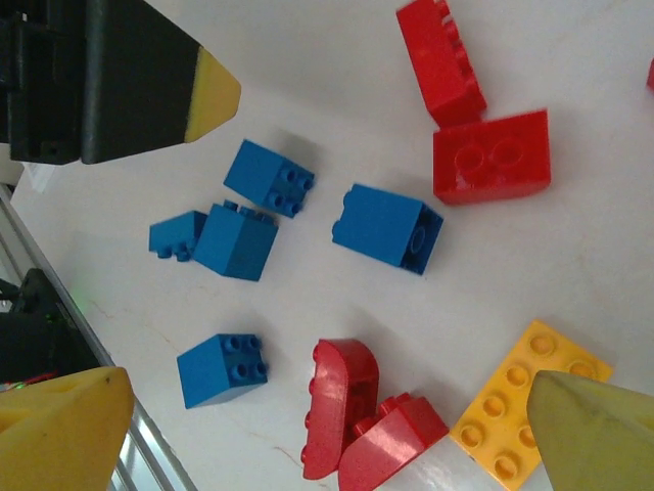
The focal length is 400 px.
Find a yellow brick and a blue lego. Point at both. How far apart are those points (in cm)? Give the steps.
Yellow brick: at (494, 430), depth ≈ 16.4 cm
Blue lego: at (391, 227), depth ≈ 18.2 cm
Offset across the image ≈ 9.3 cm
Depth offset = 18.2 − 16.4 = 1.8 cm
Distance = √(offset across the image² + depth offset²) = √(9.3² + 1.8²) = 9.5 cm
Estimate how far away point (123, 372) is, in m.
0.093
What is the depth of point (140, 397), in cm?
30.5
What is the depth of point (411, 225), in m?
0.177
